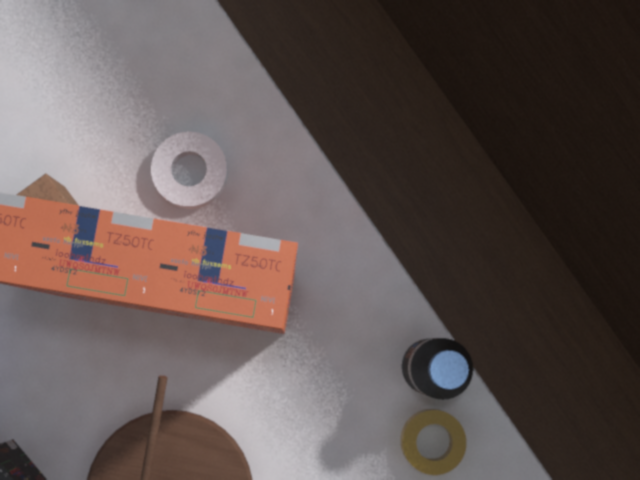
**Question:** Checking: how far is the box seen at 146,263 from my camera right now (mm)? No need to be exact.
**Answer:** Maybe 660 millimetres.

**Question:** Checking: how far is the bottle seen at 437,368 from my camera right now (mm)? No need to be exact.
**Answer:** Maybe 831 millimetres.

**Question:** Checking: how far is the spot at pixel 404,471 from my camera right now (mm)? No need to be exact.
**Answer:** Maybe 939 millimetres.

